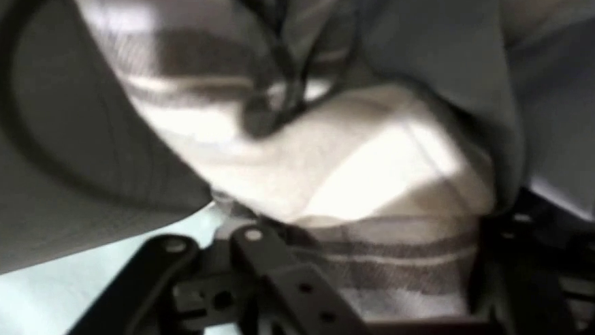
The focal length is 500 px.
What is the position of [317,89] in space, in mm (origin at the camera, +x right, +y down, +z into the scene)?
(5, -20, 125)

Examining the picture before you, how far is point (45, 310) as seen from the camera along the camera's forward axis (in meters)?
0.182

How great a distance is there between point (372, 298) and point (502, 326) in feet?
0.117

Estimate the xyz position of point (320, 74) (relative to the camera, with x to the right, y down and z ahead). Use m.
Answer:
(0.006, -0.023, 0.125)

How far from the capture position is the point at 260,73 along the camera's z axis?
11.7 centimetres

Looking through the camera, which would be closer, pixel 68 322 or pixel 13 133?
pixel 13 133

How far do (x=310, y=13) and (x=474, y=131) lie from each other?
48 millimetres

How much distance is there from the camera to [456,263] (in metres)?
0.124

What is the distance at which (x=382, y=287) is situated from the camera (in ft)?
0.411

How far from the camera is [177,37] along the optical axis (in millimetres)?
106

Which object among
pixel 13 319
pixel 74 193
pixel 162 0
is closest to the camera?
pixel 162 0

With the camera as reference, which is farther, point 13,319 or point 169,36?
point 13,319

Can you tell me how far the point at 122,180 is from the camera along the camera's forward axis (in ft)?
0.415

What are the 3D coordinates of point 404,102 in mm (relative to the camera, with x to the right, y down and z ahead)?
(24, -15, 116)

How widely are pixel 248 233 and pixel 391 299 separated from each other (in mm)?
39

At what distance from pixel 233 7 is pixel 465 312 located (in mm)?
92

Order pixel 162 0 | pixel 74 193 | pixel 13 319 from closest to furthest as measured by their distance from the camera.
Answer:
pixel 162 0 → pixel 74 193 → pixel 13 319

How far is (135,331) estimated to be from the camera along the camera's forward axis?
8.9cm

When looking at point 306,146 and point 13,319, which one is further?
point 13,319

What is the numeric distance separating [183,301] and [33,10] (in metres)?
0.073

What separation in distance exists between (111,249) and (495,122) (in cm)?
13.2

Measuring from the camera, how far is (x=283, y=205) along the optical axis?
0.119 meters

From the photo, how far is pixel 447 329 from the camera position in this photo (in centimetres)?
9.6
